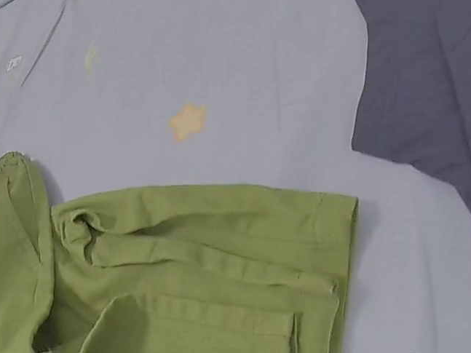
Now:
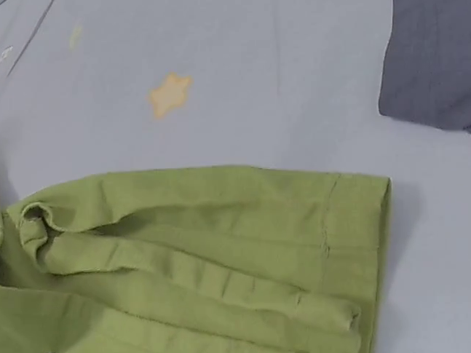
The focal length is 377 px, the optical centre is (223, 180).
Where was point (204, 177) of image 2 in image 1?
[227, 192]
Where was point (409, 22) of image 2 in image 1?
[377, 79]
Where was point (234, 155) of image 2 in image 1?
[245, 175]
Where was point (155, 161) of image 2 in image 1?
[180, 176]
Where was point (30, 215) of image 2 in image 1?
[77, 220]
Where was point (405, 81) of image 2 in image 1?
[370, 127]
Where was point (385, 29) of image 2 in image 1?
[359, 82]
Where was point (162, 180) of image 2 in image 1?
[194, 194]
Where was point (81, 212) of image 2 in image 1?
[122, 217]
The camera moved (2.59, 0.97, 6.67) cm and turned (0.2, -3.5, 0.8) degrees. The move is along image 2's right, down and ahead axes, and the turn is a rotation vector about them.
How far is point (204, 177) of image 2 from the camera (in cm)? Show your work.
Same point in image 1: (227, 192)
Lens distortion: small
Without the rotation = (227, 192) rotated by (-0.2, 3.5, -0.8) degrees = (250, 193)
Disparity in x = 250 - 204 = 46 px
Pixels from centre = 250 - 223 = 27 px
Depth = (focal length · move right - pixels from centre · move ahead) / disparity = (377 · 2.59 - 27 · 6.67) / 46 = (976.43 - 180.09) / 46 = 796.34 / 46 = 17.3 cm
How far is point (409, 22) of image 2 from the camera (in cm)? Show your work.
Same point in image 1: (377, 79)
Lens distortion: too large to triangulate
Depth ≈ 17.1 cm
